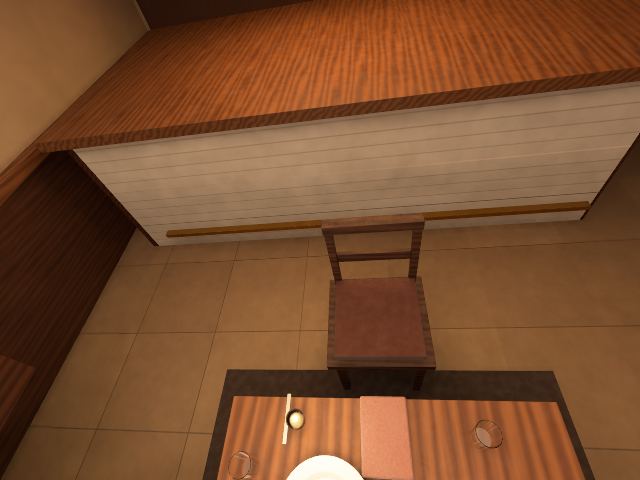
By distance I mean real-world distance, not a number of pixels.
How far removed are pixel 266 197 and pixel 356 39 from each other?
1.223 metres

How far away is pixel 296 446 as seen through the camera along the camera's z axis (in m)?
1.013

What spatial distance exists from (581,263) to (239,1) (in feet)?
12.238

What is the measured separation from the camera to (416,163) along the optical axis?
6.489 ft

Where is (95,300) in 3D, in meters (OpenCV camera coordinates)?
(-1.774, 0.478, 2.517)

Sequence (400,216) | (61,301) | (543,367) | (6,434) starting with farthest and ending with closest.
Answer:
(61,301), (6,434), (543,367), (400,216)

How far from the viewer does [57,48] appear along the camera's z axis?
240.1 centimetres

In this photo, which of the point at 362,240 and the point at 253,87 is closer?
the point at 253,87

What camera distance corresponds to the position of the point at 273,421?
106.9 cm

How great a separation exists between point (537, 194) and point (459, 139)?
0.761 meters

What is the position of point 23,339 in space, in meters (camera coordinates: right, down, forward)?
(-1.850, 0.621, 1.987)

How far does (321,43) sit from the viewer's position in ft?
7.187

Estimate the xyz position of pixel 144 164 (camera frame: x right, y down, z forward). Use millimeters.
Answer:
(-1155, -497, 2097)

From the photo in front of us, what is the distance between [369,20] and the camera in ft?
7.598

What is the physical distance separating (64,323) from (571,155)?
3486mm

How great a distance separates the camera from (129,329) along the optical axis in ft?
7.609

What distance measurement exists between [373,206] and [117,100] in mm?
1885

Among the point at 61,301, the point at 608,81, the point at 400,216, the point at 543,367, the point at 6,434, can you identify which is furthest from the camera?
the point at 61,301

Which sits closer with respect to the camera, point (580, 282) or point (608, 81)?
point (608, 81)

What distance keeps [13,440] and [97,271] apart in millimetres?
1147

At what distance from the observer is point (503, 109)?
167.9cm

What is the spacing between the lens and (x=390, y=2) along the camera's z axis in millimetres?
2484
